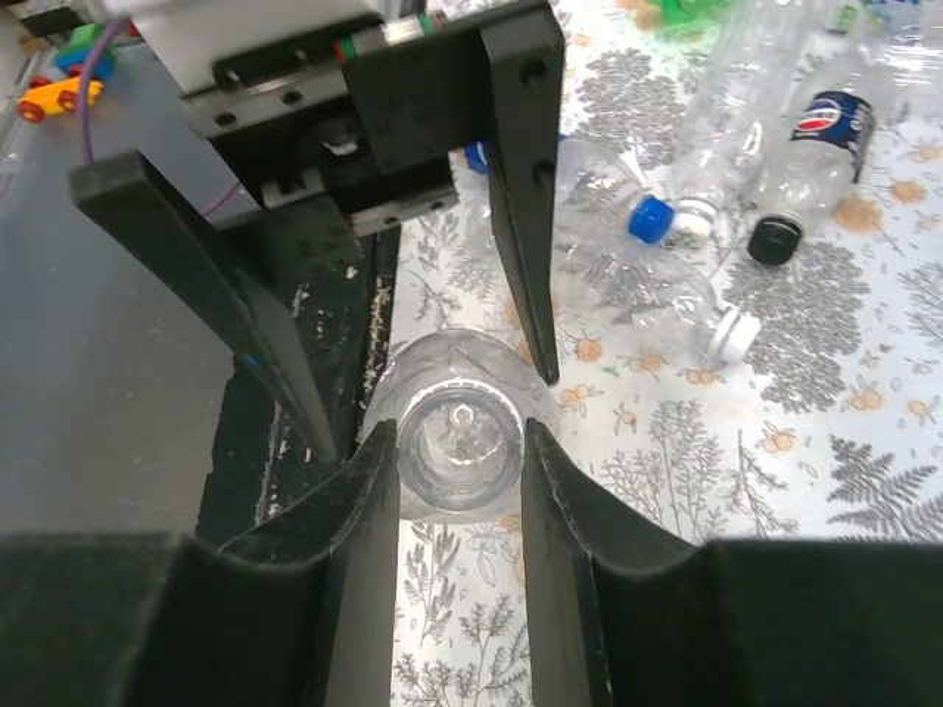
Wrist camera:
**Question:** Is the white cap at (738, 330) too wide for the jaws at an opening of 0.9 centimeters?
A) No
B) Yes
**Answer:** B

**Question:** To sit in the horizontal centre of the image, should the white cap at (738, 330) move right or left?
A) left
B) right
**Answer:** A

**Question:** Work out the camera-relative left/right, up/down and forward/back move that takes the blue cap at (650, 224) to the spot where the white cap at (738, 330) is.
A) right by 3.6 centimeters, up by 7.6 centimeters, back by 5.5 centimeters
B) right by 3.6 centimeters, down by 7.6 centimeters, back by 5.5 centimeters
C) left by 3.6 centimeters, up by 7.6 centimeters, back by 5.5 centimeters
D) left by 3.6 centimeters, down by 7.6 centimeters, back by 5.5 centimeters
**Answer:** B

